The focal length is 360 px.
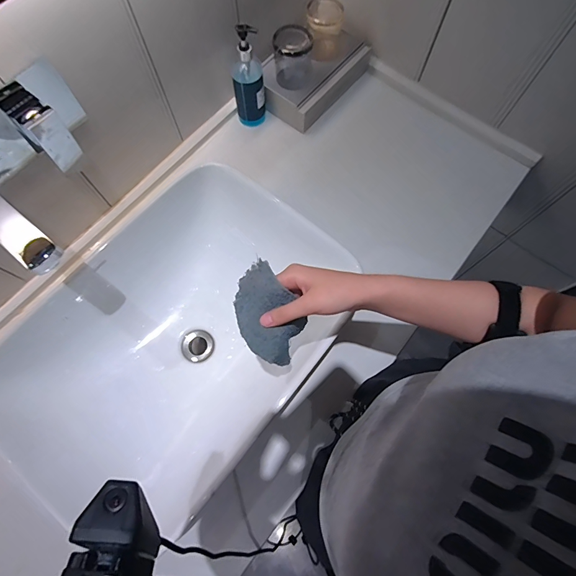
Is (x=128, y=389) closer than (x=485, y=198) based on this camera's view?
Yes

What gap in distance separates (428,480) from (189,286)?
1.818 ft

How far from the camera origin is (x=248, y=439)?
1.581 feet

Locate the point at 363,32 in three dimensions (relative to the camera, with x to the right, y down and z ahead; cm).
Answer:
(17.2, -58.3, 81.7)

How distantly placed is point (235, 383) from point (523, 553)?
54.7 cm

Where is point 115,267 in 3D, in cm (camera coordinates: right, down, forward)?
(-30.6, -3.7, 63.5)

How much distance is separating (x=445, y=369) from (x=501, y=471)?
83 millimetres

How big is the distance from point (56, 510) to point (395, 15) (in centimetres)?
104.8

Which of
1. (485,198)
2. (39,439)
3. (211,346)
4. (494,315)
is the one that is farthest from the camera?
(485,198)

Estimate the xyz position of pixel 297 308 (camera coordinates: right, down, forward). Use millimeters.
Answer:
(9, 21, 365)

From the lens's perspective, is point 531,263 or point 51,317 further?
point 531,263

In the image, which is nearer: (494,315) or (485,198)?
(494,315)

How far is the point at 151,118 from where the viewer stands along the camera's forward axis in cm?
65.9

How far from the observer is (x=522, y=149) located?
2.518 ft

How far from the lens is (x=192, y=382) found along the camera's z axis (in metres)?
0.647

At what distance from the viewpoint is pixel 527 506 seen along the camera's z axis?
0.548 feet

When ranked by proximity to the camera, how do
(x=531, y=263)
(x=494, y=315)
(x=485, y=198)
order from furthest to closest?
(x=531, y=263), (x=485, y=198), (x=494, y=315)

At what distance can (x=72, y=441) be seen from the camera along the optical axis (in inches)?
20.33

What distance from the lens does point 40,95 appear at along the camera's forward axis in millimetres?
492

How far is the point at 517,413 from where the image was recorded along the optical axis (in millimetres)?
195

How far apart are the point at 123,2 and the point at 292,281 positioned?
467 mm

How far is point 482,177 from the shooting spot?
0.836m

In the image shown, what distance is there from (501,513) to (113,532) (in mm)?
188
